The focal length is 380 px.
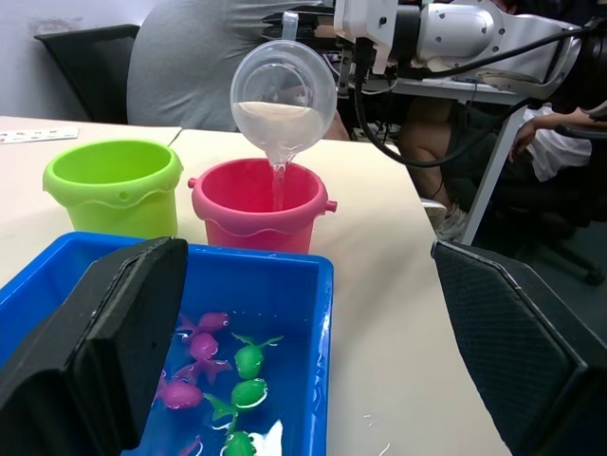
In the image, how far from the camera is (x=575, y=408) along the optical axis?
2.30 inches

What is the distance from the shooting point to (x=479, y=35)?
298mm

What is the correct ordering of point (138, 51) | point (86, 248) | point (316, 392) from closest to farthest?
point (316, 392)
point (86, 248)
point (138, 51)

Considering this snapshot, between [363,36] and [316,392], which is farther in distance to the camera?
[363,36]

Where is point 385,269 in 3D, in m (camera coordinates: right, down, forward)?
(0.089, 0.044, 0.386)

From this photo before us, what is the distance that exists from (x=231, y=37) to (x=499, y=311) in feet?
2.972

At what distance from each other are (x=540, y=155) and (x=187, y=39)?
1.255 metres

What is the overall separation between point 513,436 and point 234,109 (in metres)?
0.315

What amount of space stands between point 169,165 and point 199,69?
2.060ft

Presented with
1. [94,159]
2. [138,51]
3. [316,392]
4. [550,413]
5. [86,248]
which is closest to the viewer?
[550,413]

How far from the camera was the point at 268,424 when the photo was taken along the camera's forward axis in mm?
225

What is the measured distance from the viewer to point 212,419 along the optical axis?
8.84 inches

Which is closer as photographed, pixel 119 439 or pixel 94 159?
pixel 119 439

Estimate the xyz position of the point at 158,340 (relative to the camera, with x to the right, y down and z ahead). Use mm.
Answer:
(-29, 24, 78)

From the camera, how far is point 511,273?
0.073m

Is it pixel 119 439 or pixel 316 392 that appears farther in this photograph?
pixel 316 392

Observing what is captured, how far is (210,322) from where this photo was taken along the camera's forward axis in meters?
0.274

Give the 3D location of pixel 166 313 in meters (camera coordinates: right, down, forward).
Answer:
(-0.030, 0.019, 0.082)

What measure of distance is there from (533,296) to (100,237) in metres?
0.273

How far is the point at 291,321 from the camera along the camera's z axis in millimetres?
280

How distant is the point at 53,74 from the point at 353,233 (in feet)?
2.887

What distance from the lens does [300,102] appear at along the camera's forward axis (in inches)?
12.34

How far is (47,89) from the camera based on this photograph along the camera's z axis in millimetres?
885
